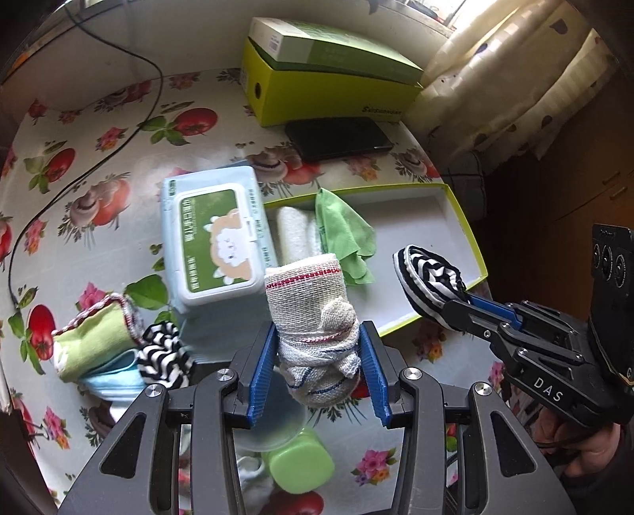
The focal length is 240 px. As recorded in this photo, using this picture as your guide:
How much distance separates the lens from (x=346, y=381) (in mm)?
110

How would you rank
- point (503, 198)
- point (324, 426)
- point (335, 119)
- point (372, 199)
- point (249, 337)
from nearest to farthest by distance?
point (249, 337), point (324, 426), point (372, 199), point (335, 119), point (503, 198)

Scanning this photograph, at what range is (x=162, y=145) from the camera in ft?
0.818

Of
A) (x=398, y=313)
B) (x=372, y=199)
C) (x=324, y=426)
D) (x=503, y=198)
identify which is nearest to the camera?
(x=324, y=426)

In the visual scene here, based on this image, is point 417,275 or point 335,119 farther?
point 335,119

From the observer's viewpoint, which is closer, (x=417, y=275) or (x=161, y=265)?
(x=417, y=275)

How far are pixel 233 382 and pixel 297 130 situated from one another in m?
0.325

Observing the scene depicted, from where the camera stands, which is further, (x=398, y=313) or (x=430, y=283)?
(x=398, y=313)

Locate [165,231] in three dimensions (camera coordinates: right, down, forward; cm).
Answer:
(-12.1, -2.8, 16.9)

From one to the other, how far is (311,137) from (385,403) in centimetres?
32.5

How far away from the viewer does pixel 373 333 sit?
0.108 m

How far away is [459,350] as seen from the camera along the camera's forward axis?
0.279 m

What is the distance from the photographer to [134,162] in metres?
0.231

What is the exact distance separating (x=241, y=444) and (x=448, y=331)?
0.275m

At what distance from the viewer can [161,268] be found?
0.210 meters

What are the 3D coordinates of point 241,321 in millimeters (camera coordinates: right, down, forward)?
(-57, 43, 179)

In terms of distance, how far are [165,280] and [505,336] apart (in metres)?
0.282

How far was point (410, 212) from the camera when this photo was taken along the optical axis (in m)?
0.316

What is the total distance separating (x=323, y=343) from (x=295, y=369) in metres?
0.018

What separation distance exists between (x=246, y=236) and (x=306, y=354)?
10.7 cm

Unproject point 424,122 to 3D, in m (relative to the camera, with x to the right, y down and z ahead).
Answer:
(0.215, -0.283, 0.386)

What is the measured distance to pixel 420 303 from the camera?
167mm

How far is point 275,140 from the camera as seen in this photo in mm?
299
